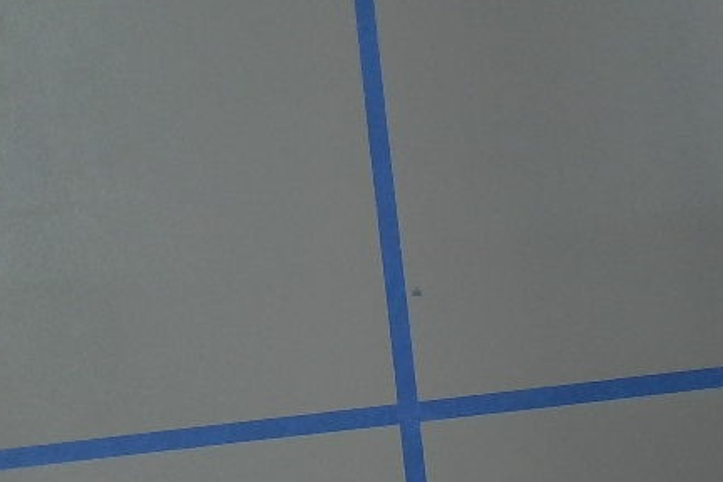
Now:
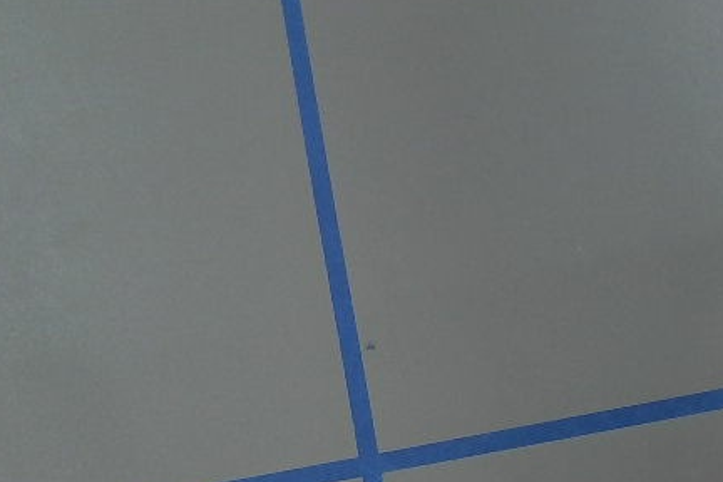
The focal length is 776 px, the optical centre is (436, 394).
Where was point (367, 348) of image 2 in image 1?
[413, 294]
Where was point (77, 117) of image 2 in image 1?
[128, 33]
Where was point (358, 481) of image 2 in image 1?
[396, 428]
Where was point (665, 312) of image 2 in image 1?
[721, 278]
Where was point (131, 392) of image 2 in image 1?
[170, 321]
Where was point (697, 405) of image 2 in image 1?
out of view
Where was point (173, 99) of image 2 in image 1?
[228, 21]
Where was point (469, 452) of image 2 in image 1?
[510, 407]
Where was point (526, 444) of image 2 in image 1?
[569, 403]
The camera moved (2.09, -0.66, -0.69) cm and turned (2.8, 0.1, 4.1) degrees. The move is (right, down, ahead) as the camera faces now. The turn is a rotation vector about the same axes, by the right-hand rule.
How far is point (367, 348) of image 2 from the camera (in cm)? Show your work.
In image 1: (413, 294)
Lens distortion: small
Corrected for the turn = (413, 294) rotated by (-2.8, -0.1, -4.1) degrees = (406, 334)
Parallax in x = 406 - 367 = 39 px
Pixels from centre = 406 - 436 = -30 px
Depth = (focal length * move right - pixels from centre * move ahead) / parallax = (776 * 2.09 - (-30) * (-0.69)) / 39 = (1621.84 - 20.7) / 39 = 1601.14 / 39 = 41.1 cm
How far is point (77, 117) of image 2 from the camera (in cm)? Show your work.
In image 1: (128, 33)
Lens distortion: small
Corrected for the turn = (128, 33) rotated by (-2.8, -0.1, -4.1) degrees = (110, 100)
Parallax in x = 110 - 77 = 33 px
Pixels from centre = 110 - 436 = -326 px
Depth = (focal length * move right - pixels from centre * move ahead) / parallax = (776 * 2.09 - (-326) * (-0.69)) / 33 = (1621.84 - 224.94) / 33 = 1396.9 / 33 = 42.3 cm
